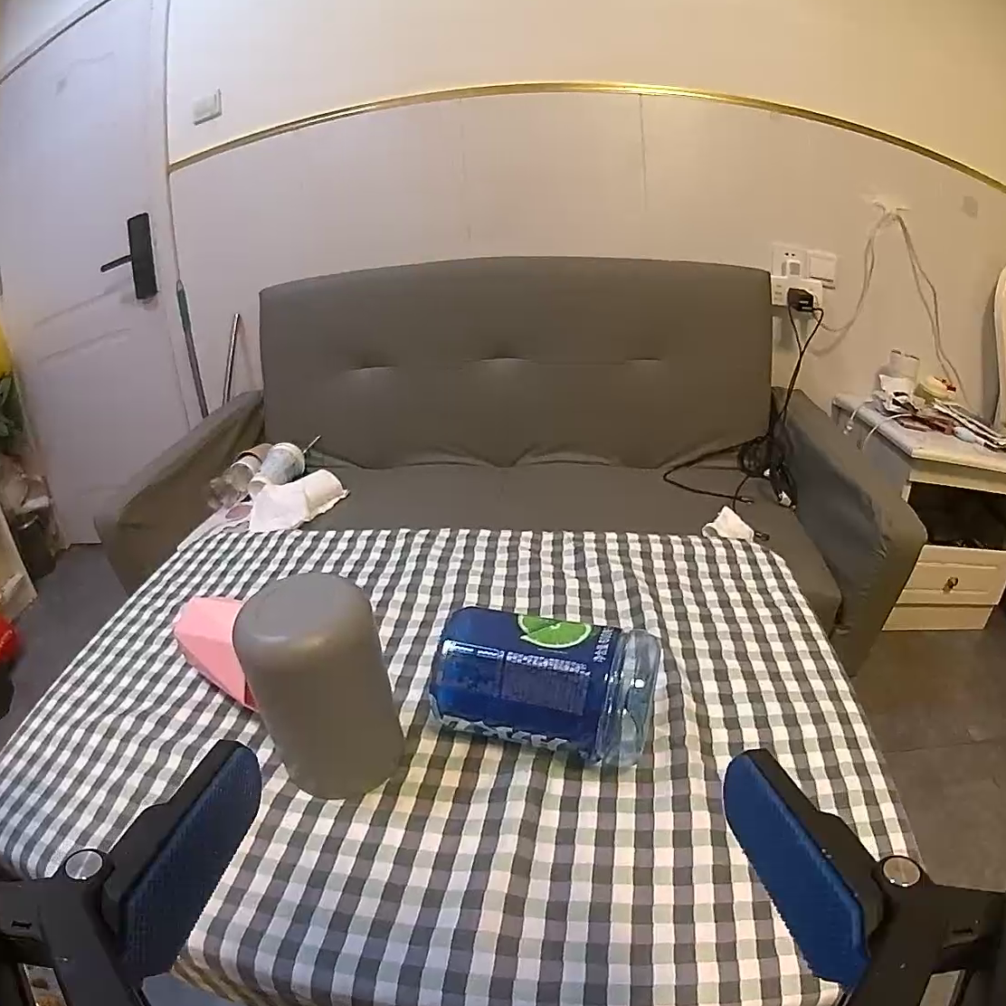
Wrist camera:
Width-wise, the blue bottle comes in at 6.4 cm.
